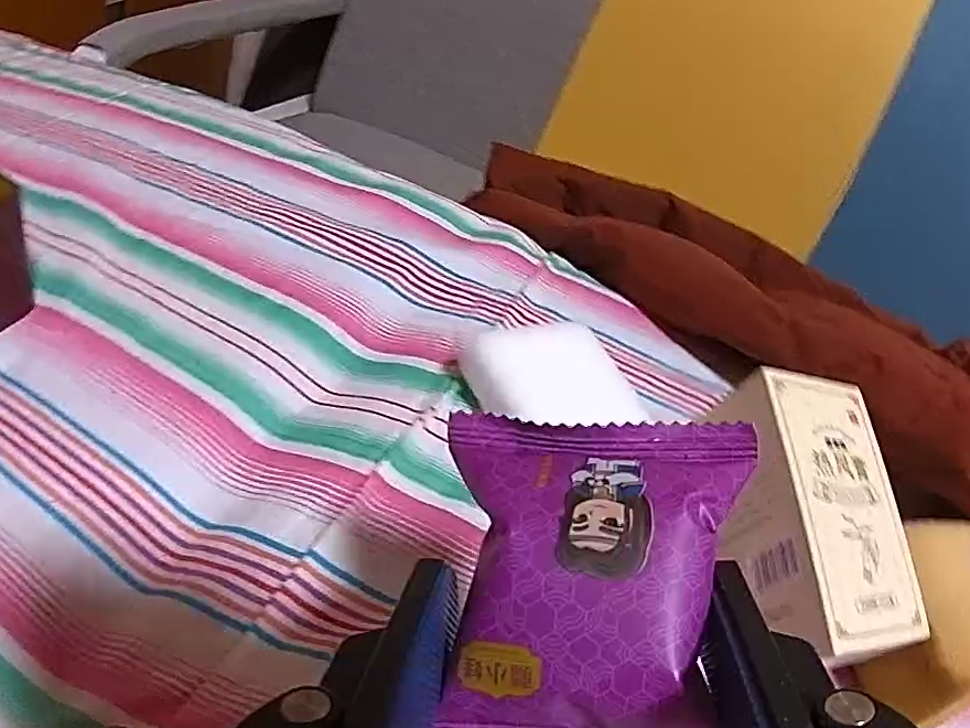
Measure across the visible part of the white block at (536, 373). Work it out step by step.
Real size: about 6.3 cm
Endpoints: (460, 373), (622, 373)
Size in pixels = 622 - 460 = 162 px
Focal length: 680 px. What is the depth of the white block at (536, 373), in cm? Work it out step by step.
Distance = focal length * real size / size in pixels = 680 * 6.3 / 162 = 26.4 cm
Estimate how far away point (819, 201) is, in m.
0.780
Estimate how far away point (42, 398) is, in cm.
18.7
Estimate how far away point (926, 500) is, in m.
0.304
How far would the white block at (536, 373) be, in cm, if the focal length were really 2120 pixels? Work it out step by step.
Distance = focal length * real size / size in pixels = 2120 * 6.3 / 162 = 82.4 cm
